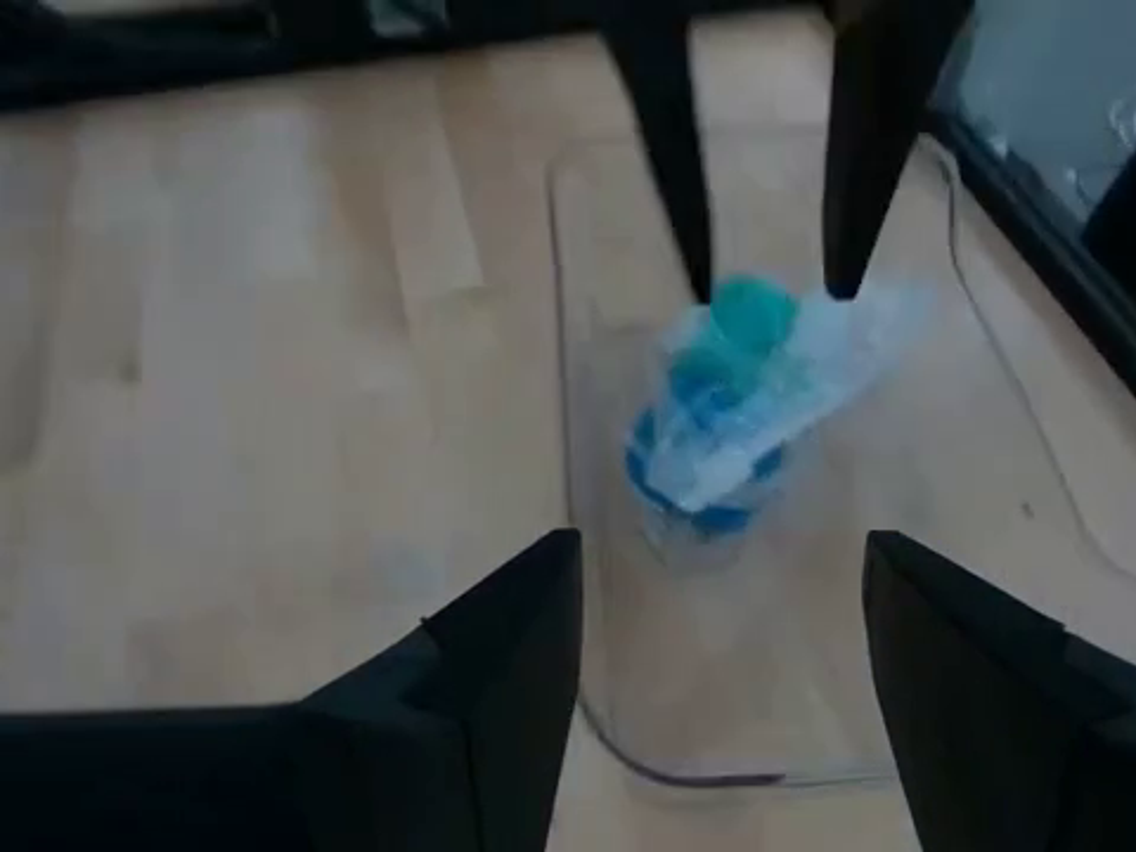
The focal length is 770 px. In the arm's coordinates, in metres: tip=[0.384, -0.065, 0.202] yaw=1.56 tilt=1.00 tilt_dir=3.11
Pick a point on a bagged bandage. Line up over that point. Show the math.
Bagged bandage: at (749, 308)
Where the gripper would land: (650, 829)
Gap right in the picture: about 0.036 m
Gap up in the picture: about 0.177 m
Picture right, in the arm's axes = (cos(yaw), sin(yaw)) = (cos(1.56), sin(1.56)) = (0.011, 1.000)
Picture up, in the arm's axes = (-sin(yaw), cos(yaw)) = (-1.000, 0.011)
Move = gap right * picture right + gap up * picture up = 0.036 * (0.011, 1.000) + 0.177 * (-1.000, 0.011) = (-0.177, 0.038) m
Goal = tip + move = (0.384, -0.065) + (-0.177, 0.038) = (0.207, -0.027) m
Length of the move = sqrt((-0.177)^2 + 0.038^2) = 0.181 m
Lined up before the move (within 0.02 m)? 0.181 >= 0.02, so no
